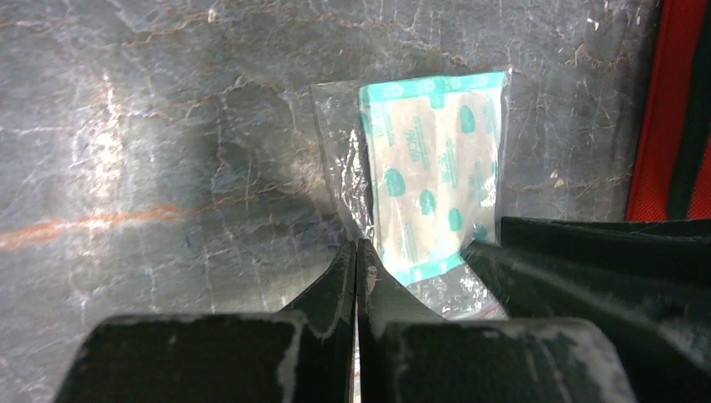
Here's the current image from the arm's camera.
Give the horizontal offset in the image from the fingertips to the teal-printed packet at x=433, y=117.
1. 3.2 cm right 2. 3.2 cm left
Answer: 1. 3.2 cm right
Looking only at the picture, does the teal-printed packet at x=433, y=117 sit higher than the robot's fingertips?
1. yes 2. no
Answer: 1. yes
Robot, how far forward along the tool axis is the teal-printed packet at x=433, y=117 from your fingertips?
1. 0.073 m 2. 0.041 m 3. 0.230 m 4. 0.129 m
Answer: 2. 0.041 m
